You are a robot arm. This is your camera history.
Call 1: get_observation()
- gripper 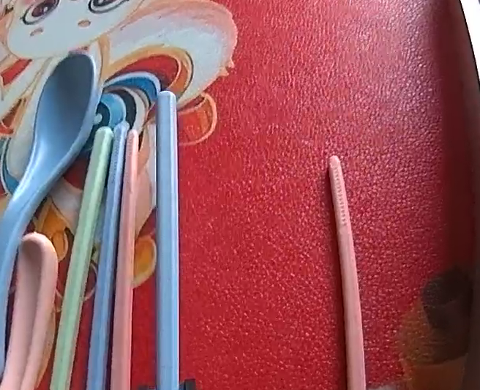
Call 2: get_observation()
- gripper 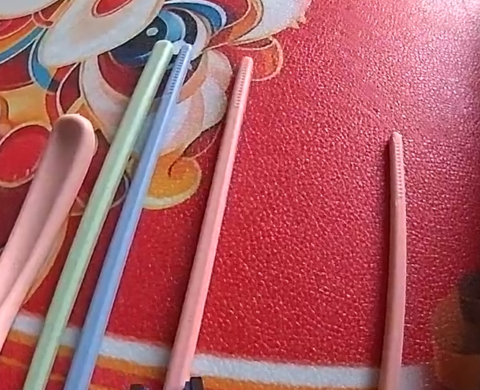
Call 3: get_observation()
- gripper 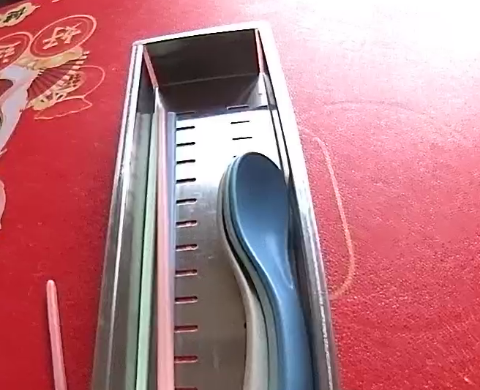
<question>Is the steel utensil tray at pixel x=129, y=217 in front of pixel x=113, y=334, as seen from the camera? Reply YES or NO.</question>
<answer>NO</answer>
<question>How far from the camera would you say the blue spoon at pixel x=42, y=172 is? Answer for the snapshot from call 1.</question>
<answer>Depth: 17.5 cm.</answer>
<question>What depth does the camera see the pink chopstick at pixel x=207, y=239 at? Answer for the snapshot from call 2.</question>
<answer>Somewhere near 14.0 cm.</answer>
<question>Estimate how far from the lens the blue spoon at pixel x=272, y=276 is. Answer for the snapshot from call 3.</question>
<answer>About 19.9 cm from the camera.</answer>
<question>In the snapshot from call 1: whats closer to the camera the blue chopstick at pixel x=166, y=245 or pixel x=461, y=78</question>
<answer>It looks like the blue chopstick at pixel x=166, y=245 is nearer.</answer>
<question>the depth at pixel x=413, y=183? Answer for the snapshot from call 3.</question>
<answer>I'd estimate 26.3 cm.</answer>
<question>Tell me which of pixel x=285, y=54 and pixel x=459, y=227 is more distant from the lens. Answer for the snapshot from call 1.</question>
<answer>Pixel x=285, y=54, it's more distant.</answer>
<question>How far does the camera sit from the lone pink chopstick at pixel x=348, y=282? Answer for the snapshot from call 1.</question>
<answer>Approximately 14.2 cm.</answer>
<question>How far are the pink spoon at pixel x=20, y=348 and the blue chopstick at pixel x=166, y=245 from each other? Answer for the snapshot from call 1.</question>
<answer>Just about 7.1 cm.</answer>
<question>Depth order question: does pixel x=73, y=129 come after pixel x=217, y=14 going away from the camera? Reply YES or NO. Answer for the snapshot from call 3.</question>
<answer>NO</answer>
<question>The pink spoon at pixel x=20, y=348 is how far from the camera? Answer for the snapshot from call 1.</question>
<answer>Around 14.6 cm.</answer>
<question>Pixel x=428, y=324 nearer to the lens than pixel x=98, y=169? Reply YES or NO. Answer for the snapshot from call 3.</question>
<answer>YES</answer>
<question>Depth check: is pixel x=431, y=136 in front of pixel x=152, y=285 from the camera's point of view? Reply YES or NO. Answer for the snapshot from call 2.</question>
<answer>NO</answer>
